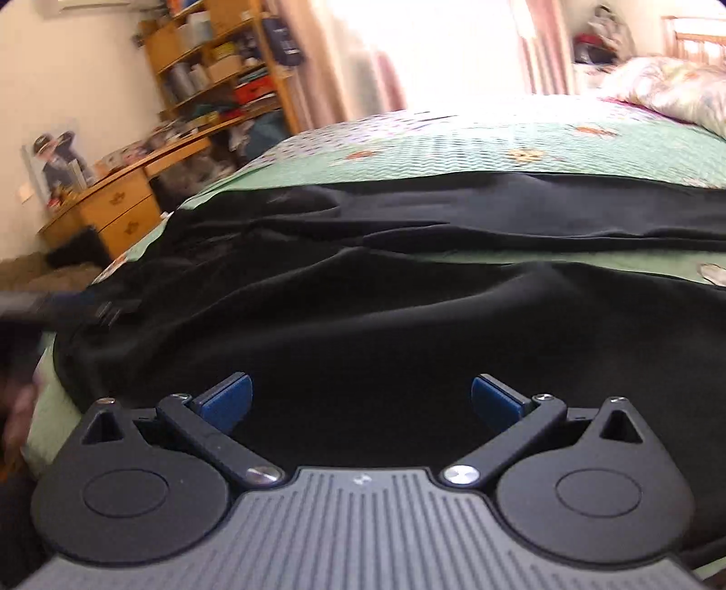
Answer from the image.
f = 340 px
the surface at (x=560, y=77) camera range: 66.5in.
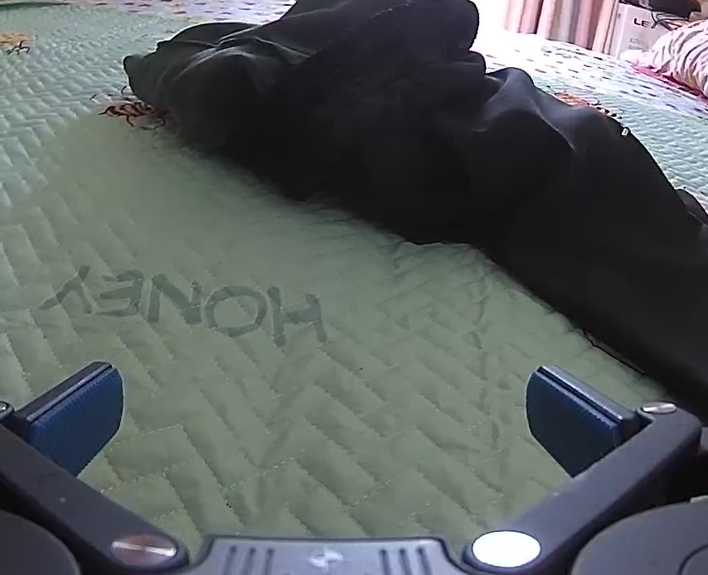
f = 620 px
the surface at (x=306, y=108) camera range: 14.3in.
